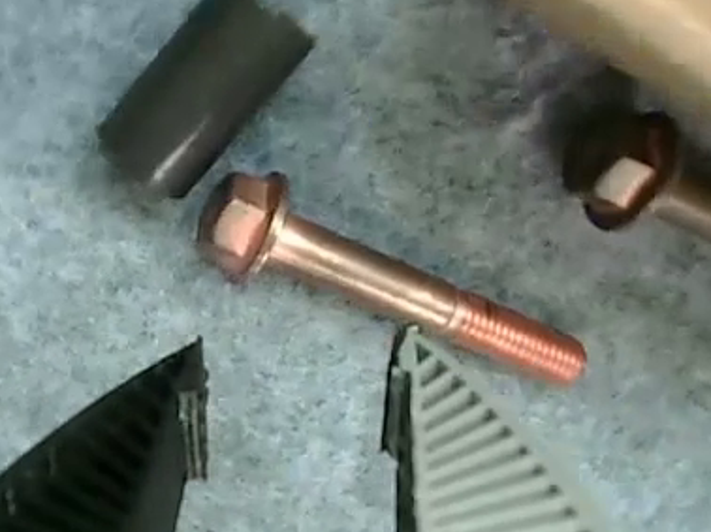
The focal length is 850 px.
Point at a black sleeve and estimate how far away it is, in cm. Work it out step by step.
Location: (205, 83)
Endpoints: (126, 181), (270, 7)
Size in the image = sqrt((270 - 126)**2 + (181 - 7)**2) = 226 px
Actual size ~ 3.4 cm
Distance = focal length * actual size / size in the image = 850 * 3.4 / 226 = 12.8 cm
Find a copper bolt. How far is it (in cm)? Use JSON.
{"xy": [390, 279], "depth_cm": 14.7}
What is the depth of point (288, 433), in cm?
16.5
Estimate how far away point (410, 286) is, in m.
0.147
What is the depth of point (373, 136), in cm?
14.5
